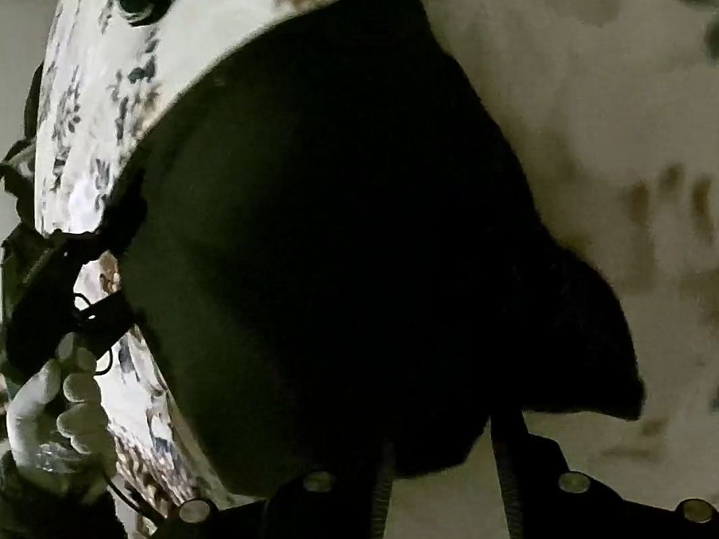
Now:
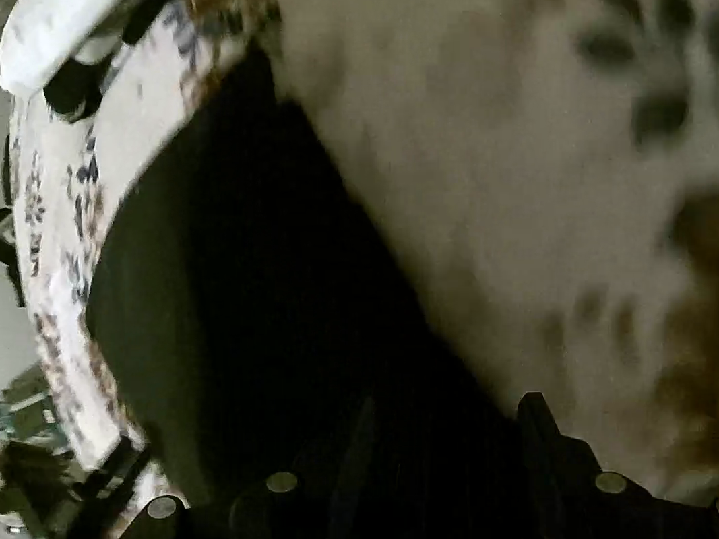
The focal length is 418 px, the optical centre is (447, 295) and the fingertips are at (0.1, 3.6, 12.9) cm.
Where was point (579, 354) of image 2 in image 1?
[660, 223]
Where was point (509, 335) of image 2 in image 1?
[598, 198]
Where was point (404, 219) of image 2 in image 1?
[506, 91]
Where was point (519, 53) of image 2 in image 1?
out of view
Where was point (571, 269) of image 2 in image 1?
[655, 146]
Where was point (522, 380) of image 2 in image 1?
[607, 242]
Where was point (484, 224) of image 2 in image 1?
[580, 101]
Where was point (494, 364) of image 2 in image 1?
[580, 228]
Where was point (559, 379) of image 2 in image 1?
[643, 245]
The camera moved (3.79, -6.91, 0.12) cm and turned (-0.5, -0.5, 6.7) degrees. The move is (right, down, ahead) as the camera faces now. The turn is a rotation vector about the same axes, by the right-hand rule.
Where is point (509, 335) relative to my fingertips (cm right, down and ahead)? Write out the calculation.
Same point in image 1: (598, 198)
Lens distortion: small
Without the rotation = (598, 198) rotated by (0.5, 0.5, -6.7) degrees = (590, 177)
Disparity in y = 177 − 335 = -158 px
Pixels from centre = 177 − 295 = -118 px
Depth = (focal length × move down − pixels from centre × move ahead) ÷ disparity = (418 × (-6.91) − (-118) × 0.12) ÷ (-158) = (-2888.38 − (-14.16)) ÷ (-158) = -2874.22 ÷ (-158) = 18.2 cm
Right of the camera = (x − centre x) × depth ÷ focal length = (509 − 447) × 18.2 ÷ 418 = 2.7 cm
Down from the camera = (y − centre y) × depth ÷ focal length = (335 − 295) × 18.2 ÷ 418 = 1.7 cm
Offset = (right, down, depth) − fingertips = (2.7, 1.7, 18.2) − (0.1, 3.6, 12.9) = (2.6, -1.9, 5.3) cm
Would closing now pinch that exact spot? no
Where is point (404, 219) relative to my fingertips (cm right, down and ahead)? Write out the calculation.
Same point in image 1: (506, 91)
Lens distortion: too large to triangulate
Depth ≈ 18.7 cm
Right of the camera = (x − centre x) × depth ÷ focal length = (404 − 447) × 18.7 ÷ 418 = -1.9 cm
Down from the camera = (y − centre y) × depth ÷ focal length = (219 − 295) × 18.7 ÷ 418 = -3.4 cm
Offset = (right, down, depth) − fingertips = (-1.9, -3.4, 18.7) − (0.1, 3.6, 12.9) = (-2.0, -7.0, 5.8) cm
Would closing now pinch that exact spot? no
